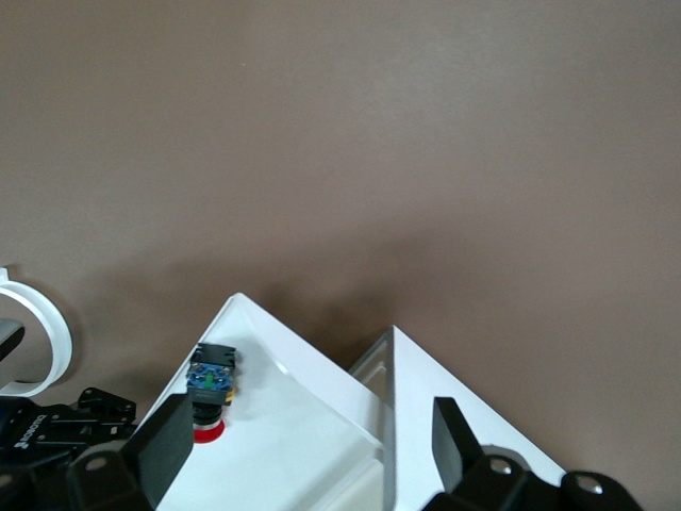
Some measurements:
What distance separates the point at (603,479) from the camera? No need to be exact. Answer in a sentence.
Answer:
The range from the camera to the point at (603,479) is 10cm.
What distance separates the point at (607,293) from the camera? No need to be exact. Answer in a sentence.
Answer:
The range from the camera to the point at (607,293) is 45cm.
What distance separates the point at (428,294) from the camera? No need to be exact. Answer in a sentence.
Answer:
The range from the camera to the point at (428,294) is 48cm.
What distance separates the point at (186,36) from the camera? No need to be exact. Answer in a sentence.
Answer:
The range from the camera to the point at (186,36) is 44cm.
